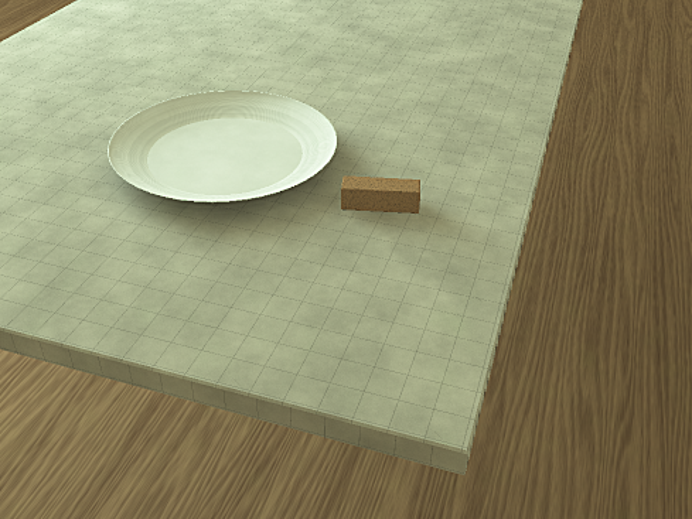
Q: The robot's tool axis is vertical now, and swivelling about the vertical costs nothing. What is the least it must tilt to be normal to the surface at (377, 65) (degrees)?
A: 0
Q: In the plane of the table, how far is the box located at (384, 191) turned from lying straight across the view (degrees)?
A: 4
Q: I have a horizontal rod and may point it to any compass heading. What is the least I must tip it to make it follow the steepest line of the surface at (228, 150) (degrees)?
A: 0
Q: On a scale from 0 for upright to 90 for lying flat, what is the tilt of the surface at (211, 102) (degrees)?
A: 65
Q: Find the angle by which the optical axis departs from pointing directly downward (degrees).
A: 52
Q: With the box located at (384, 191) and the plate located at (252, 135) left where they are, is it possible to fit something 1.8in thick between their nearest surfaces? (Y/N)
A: N
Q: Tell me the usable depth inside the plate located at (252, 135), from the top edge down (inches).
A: 0.8
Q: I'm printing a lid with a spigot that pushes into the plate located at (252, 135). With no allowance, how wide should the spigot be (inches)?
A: 10.5
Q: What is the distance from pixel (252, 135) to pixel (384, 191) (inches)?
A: 9.0
